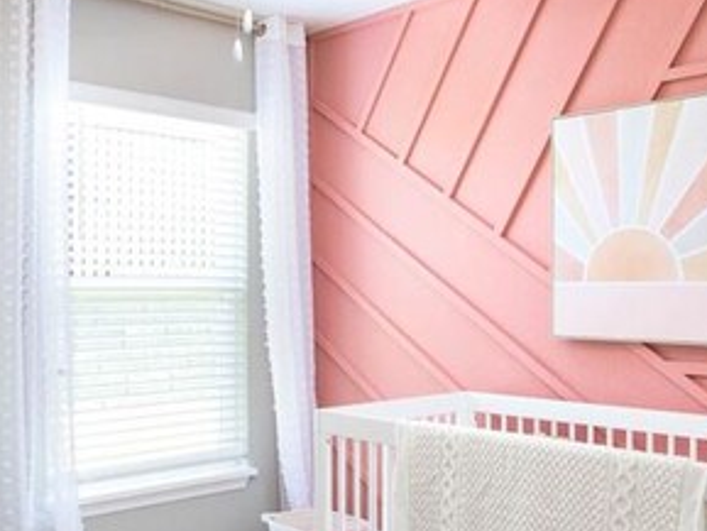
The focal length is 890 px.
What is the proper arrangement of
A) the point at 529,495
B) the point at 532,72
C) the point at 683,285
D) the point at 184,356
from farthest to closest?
the point at 184,356
the point at 532,72
the point at 683,285
the point at 529,495

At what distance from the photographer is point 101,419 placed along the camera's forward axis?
10.4ft

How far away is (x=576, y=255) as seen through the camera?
2.64m

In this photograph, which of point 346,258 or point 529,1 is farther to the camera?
point 346,258

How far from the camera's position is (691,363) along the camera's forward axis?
2.38m

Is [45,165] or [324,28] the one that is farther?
[324,28]

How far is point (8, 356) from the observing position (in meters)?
2.83

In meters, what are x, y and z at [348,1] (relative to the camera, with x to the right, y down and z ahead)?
(-0.01, -0.95, 3.30)

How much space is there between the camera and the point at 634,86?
8.40ft

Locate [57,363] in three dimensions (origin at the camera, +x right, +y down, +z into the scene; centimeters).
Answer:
(-93, 32, 290)

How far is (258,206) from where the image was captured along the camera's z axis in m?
3.55

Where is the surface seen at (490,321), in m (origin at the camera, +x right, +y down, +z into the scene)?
(0.47, 0.19, 2.97)

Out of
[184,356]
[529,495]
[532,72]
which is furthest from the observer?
[184,356]

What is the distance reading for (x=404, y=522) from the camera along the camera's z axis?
215 centimetres

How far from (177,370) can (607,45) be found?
6.22 feet

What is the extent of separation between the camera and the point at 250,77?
355 cm

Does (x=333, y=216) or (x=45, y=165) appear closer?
(x=45, y=165)

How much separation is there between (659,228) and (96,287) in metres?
1.89

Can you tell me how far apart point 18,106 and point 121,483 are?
1305mm

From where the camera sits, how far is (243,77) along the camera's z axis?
139 inches

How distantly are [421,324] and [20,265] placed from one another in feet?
4.40

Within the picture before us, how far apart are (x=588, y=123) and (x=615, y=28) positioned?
0.29 m

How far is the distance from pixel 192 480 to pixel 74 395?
54 centimetres
